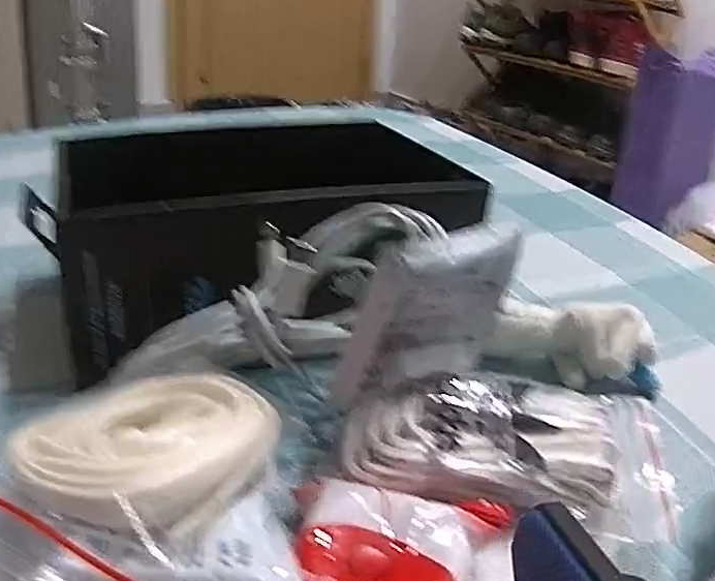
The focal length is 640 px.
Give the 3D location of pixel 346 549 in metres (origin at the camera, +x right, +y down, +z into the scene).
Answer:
(-0.001, 0.064, 0.149)

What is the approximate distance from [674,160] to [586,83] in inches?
16.92

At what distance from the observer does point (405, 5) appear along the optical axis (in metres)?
2.550

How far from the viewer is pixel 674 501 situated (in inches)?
7.38

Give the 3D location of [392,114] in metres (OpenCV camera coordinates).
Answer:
(0.045, -0.207, 0.730)

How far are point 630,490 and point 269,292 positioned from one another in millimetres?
141

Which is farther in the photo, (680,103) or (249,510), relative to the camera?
(680,103)

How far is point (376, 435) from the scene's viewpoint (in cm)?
18.9

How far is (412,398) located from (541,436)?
0.147 feet

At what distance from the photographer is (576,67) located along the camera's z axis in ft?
5.039

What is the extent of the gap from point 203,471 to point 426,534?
62mm

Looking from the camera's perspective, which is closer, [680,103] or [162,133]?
[162,133]

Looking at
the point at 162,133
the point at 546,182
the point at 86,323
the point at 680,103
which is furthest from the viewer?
the point at 680,103

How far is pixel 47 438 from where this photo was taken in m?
0.152

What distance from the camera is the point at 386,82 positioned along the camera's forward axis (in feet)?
9.150

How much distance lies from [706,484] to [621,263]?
0.210m

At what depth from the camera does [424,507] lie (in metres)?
0.165

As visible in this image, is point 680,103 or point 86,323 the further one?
point 680,103

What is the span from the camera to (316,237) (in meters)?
0.216

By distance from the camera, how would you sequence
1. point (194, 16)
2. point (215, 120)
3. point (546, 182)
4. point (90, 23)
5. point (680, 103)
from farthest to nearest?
point (194, 16), point (90, 23), point (680, 103), point (215, 120), point (546, 182)

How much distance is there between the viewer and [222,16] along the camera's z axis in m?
2.324

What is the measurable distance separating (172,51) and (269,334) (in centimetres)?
239.8

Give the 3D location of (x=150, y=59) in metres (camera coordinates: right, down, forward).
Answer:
(-0.777, -0.913, 2.265)
